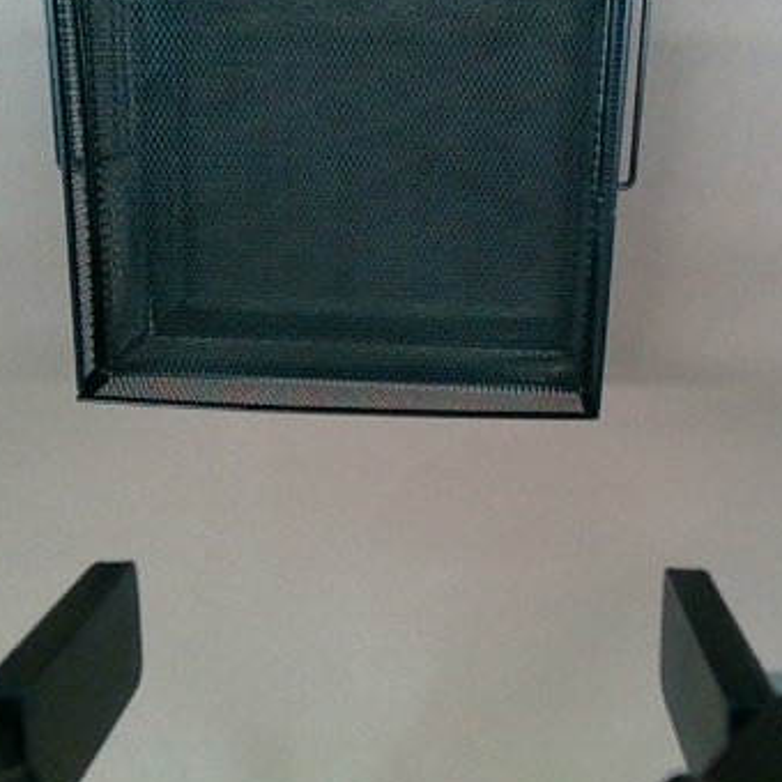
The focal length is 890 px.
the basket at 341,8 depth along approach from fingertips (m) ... 0.37
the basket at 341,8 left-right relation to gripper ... left
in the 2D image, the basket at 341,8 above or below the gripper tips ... above
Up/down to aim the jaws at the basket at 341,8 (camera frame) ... up
